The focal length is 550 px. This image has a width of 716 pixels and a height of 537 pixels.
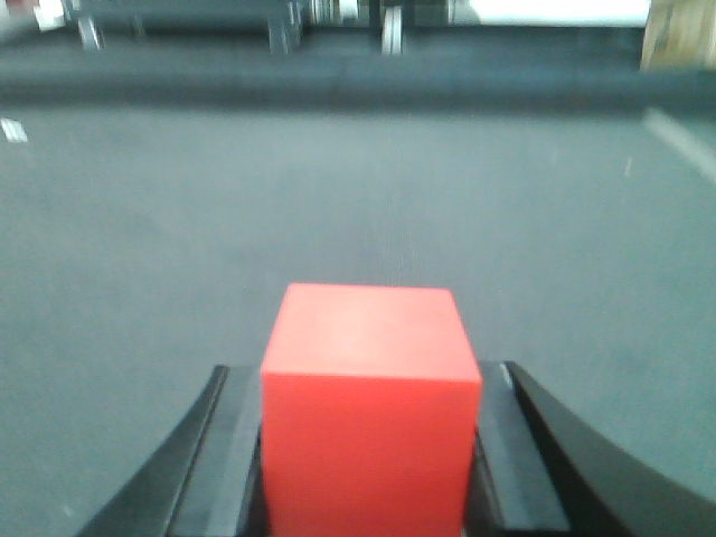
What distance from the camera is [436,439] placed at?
0.09m

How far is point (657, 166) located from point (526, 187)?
0.636ft

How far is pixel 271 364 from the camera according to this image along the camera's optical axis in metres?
0.08

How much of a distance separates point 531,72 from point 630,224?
351mm

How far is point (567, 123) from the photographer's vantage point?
0.86m

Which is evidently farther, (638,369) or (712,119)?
(712,119)

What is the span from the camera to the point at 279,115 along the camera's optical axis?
89.8 cm

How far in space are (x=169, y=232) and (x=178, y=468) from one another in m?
0.54

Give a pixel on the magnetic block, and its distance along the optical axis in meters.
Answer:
[369, 386], 0.084 meters

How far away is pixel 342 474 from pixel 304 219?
1.749ft

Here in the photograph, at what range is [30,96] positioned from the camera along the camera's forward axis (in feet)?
3.06

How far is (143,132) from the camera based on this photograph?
2.745 feet

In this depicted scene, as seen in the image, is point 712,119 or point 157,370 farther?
point 712,119

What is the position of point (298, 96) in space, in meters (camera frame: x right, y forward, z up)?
(-0.096, 0.905, 0.250)

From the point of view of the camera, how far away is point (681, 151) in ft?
2.52

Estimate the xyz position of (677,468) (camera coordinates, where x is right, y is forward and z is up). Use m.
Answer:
(0.199, 0.346, -0.136)

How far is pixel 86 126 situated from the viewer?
2.795ft

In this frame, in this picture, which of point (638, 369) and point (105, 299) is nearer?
point (638, 369)
